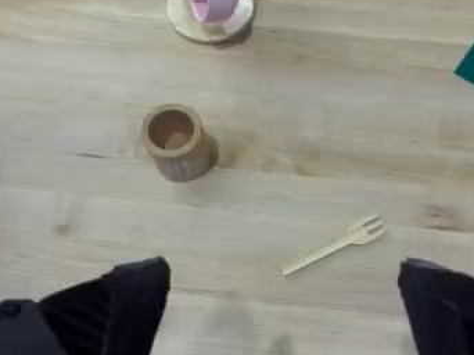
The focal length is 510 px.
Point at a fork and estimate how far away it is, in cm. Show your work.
Position in the image: (366, 229)
Edge pixels: (281, 272), (383, 221)
Span in pixels = √((383 − 281)² + (272 − 221)²) = 114 px
Real span ≈ 11.4 cm
Depth = focal length × real span / span in pixels = 510 × 11.4 / 114 = 51.0 cm
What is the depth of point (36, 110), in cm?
55.2
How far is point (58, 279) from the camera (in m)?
0.49
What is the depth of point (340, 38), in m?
0.58
